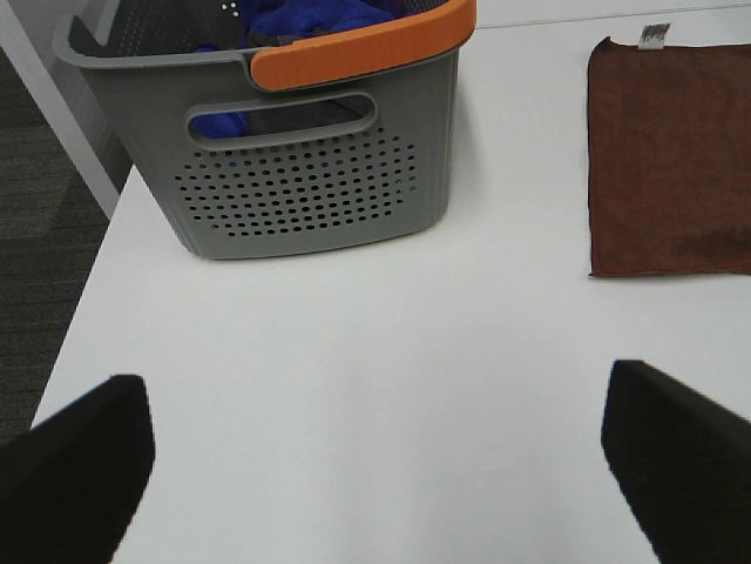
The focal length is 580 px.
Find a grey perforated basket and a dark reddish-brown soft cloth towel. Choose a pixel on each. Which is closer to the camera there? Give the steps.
Grey perforated basket: at (360, 181), depth ≈ 42.0 cm
Dark reddish-brown soft cloth towel: at (669, 108), depth ≈ 56.3 cm
Compare the depths: 42.0 < 56.3
Closer to the camera: grey perforated basket
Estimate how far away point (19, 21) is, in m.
0.48
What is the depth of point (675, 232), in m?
0.46
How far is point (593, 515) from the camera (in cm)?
33.3
